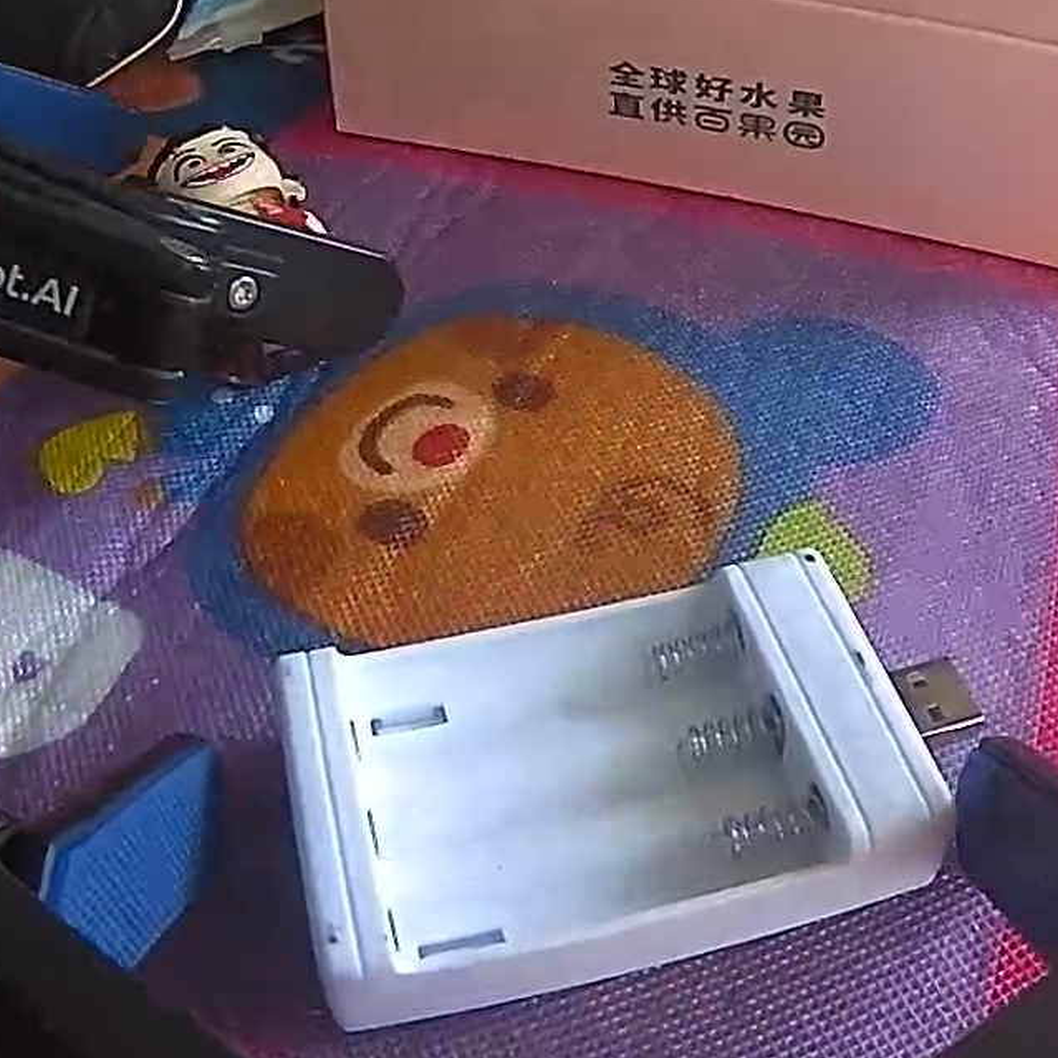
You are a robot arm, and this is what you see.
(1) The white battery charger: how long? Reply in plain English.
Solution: The overall length of the white battery charger works out to 2.6 inches.
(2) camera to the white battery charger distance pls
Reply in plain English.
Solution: The camera is separated from the white battery charger by 5.3 inches.
